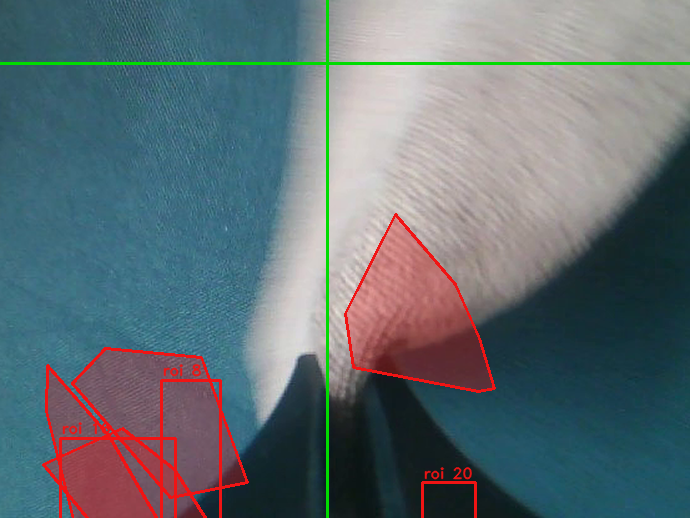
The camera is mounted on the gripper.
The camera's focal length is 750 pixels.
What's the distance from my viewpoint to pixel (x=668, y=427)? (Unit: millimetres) 249
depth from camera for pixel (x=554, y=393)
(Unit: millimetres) 260
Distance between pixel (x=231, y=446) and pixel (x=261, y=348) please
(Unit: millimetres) 46
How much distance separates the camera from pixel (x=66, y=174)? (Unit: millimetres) 344
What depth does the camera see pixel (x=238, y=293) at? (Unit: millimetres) 311
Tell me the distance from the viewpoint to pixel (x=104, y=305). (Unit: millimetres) 341
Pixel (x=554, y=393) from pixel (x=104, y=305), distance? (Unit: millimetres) 200
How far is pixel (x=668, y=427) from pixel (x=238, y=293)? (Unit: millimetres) 167
